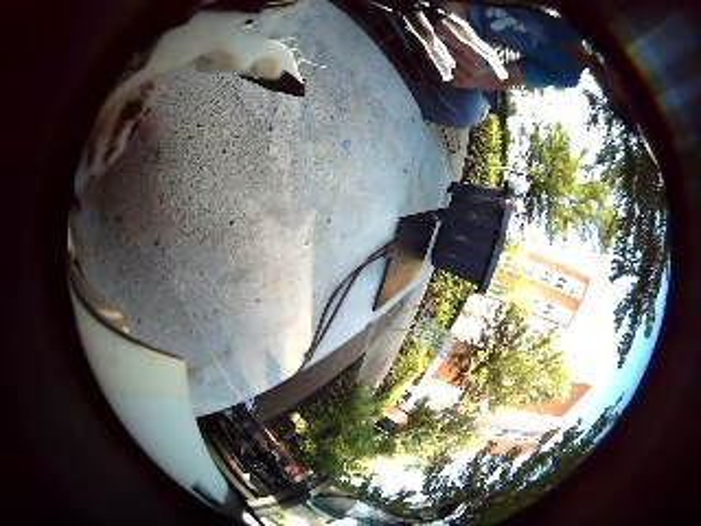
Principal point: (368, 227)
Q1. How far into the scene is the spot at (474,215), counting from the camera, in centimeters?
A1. It's 66.2 centimeters away.

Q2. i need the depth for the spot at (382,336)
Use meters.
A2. Looks like 2.459 meters.

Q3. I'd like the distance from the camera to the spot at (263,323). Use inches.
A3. It's roughly 6.5 inches from the lens.

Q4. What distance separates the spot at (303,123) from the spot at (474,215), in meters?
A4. Roughly 0.766 meters.

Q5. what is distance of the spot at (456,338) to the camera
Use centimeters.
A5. It's 473.0 centimeters away.

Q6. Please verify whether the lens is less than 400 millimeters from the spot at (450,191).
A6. No.

